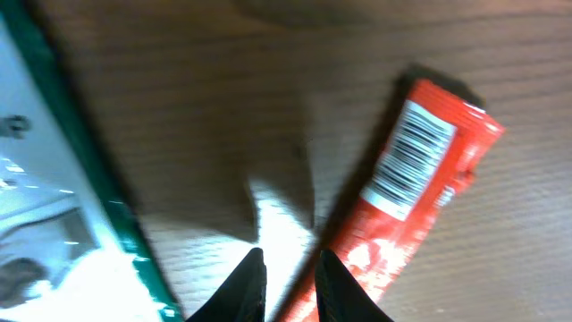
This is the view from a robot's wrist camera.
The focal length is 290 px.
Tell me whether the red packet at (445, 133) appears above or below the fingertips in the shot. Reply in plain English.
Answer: In the shot, the red packet at (445, 133) is above the fingertips.
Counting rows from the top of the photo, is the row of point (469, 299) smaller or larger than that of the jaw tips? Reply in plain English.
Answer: The row number is larger for point (469, 299).
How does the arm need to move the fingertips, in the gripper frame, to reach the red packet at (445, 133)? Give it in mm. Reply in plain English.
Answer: 48 mm right, 42 mm up and 10 mm forward, gripper frame.
